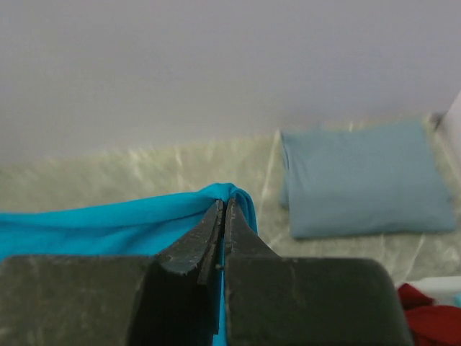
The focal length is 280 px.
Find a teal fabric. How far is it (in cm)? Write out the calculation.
Pixel: (372, 180)
Edges: (283, 183), (440, 175)
Span in the image = sqrt((440 - 283)^2 + (183 - 175)^2) = 157 px
True span: about 31.3 cm
Distance = focal length * true span / span in the image = 280 * 31.3 / 157 = 55.8 cm
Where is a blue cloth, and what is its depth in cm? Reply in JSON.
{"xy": [141, 226], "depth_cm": 17.4}
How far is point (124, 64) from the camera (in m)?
0.52
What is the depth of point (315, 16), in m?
0.44
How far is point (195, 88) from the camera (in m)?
0.56
